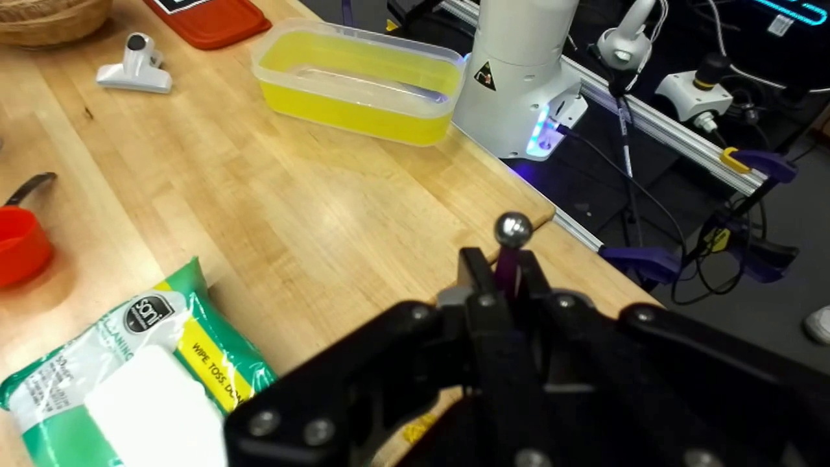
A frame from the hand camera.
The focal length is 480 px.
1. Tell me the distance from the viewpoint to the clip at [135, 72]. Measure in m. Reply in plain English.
The camera sees the clip at [135, 72] at a depth of 0.568 m.
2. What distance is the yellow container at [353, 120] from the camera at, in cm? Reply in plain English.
The yellow container at [353, 120] has a depth from the camera of 53.3 cm.
